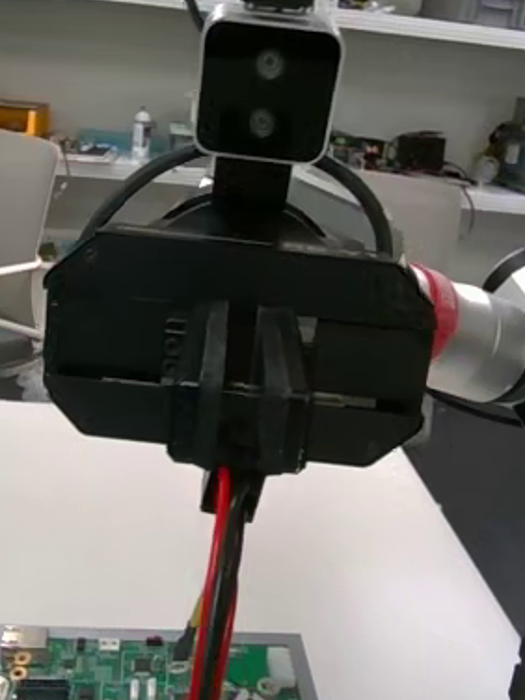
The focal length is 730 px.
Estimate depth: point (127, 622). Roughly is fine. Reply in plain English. The depth is 653 mm.
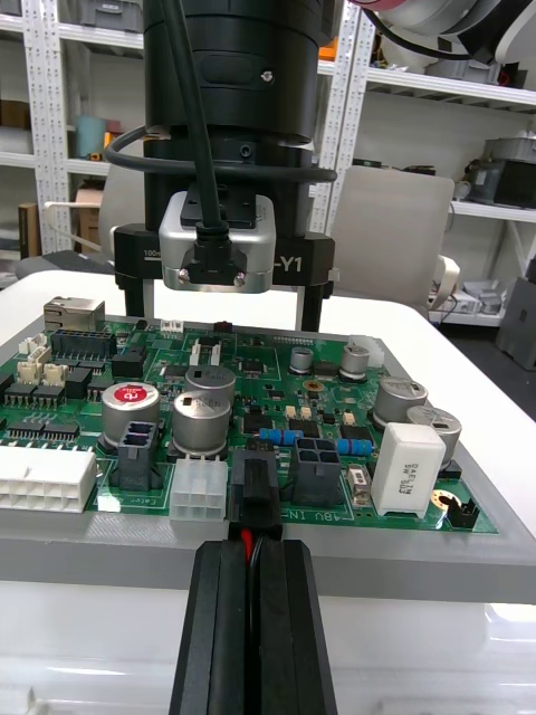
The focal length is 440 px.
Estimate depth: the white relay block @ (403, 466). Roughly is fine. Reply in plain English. The depth is 115 mm.
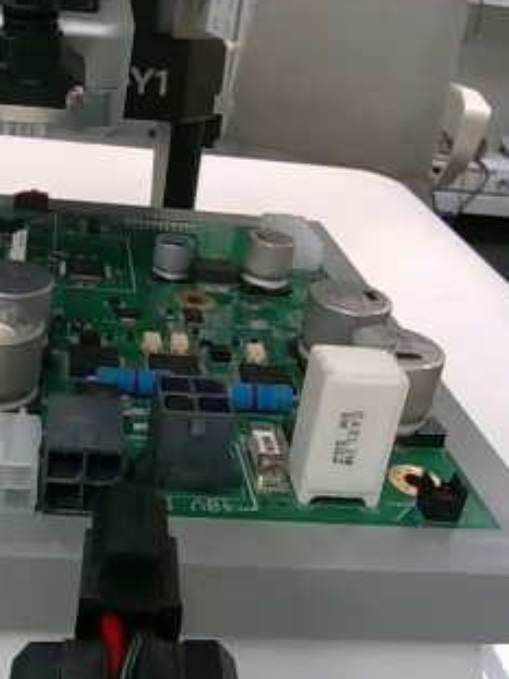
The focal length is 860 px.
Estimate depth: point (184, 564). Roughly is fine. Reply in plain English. The depth is 122 mm.
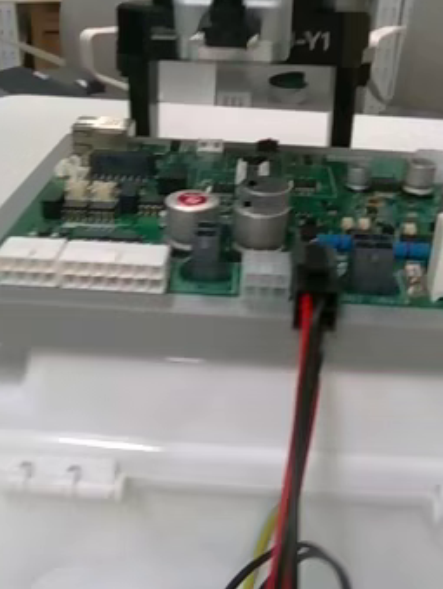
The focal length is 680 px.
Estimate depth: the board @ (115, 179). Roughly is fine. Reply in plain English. The depth is 269 mm.
